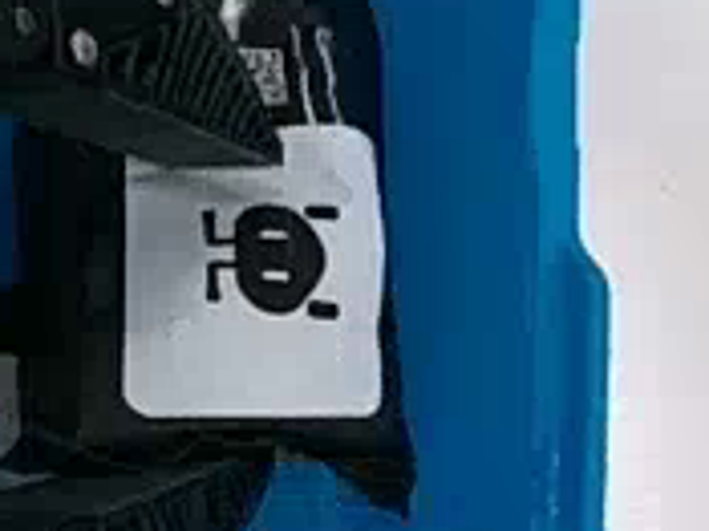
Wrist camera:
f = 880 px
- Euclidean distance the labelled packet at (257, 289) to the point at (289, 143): 4cm
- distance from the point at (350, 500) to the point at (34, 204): 10cm
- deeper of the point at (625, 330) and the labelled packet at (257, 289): the point at (625, 330)
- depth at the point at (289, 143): 21cm
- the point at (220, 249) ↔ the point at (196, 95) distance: 5cm
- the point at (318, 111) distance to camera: 22cm
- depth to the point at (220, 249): 20cm
